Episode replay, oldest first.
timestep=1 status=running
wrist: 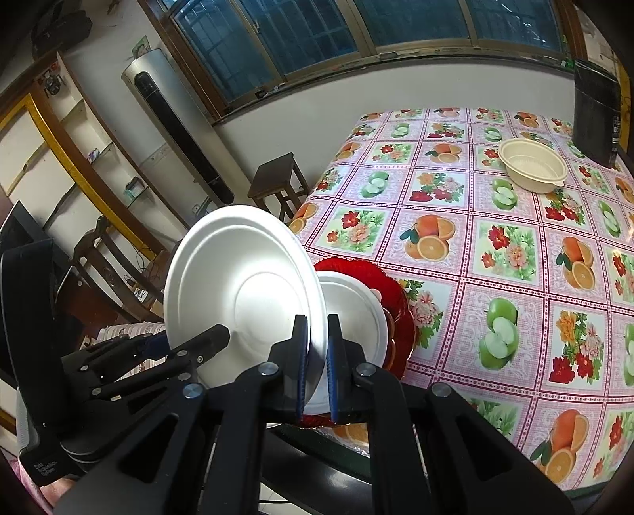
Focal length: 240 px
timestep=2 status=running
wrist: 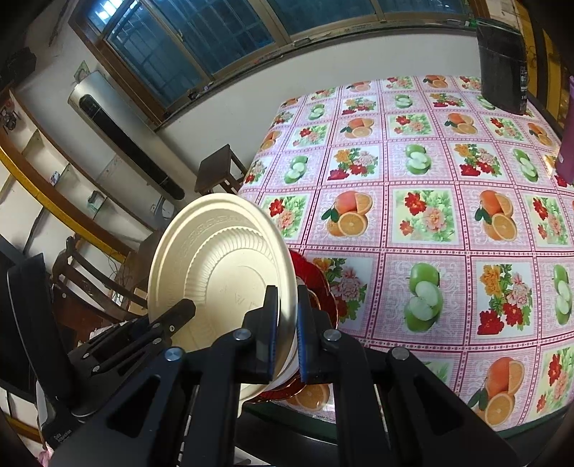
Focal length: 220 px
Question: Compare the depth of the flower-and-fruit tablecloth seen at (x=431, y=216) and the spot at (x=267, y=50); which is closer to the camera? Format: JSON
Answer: {"estimate": "flower-and-fruit tablecloth seen at (x=431, y=216)"}

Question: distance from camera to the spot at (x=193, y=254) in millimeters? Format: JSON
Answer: {"estimate_mm": 181}

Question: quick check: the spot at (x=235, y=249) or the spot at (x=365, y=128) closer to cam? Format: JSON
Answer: {"estimate": "spot at (x=235, y=249)"}

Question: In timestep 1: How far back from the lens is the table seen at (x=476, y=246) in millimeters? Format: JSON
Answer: {"estimate_mm": 282}

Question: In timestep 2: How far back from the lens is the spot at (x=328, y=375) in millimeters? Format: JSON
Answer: {"estimate_mm": 64}

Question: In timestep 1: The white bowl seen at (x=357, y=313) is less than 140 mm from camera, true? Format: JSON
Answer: {"estimate": false}

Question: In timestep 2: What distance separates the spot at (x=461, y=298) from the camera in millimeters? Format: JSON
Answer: {"estimate_mm": 192}

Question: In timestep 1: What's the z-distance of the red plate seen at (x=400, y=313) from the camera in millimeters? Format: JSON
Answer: {"estimate_mm": 229}

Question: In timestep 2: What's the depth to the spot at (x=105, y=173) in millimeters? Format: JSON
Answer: {"estimate_mm": 1466}

